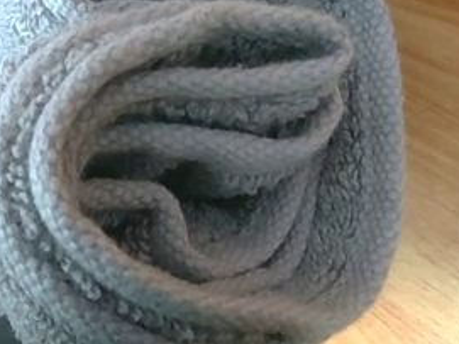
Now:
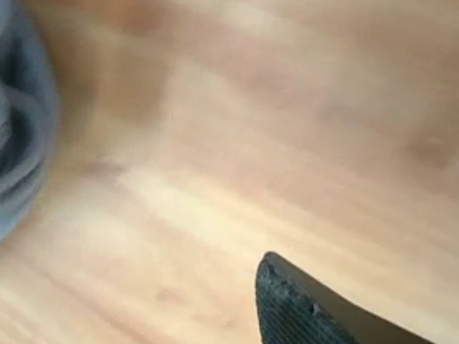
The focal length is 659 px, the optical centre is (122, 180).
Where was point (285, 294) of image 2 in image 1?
on the gripper
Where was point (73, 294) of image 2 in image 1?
out of view
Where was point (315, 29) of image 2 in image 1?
out of view
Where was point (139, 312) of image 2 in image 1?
out of view
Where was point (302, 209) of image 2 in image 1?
out of view
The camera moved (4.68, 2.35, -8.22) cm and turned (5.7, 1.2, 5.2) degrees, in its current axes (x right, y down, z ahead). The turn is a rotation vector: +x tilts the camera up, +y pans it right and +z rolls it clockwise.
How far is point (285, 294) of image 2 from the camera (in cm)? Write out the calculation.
Match in image 1: it moves with the camera, so can't triangulate
Depth by eye ≈ 12.6 cm
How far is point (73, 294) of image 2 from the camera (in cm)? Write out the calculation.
Match in image 1: out of view, so can't triangulate
Depth by eye ≈ 28.5 cm
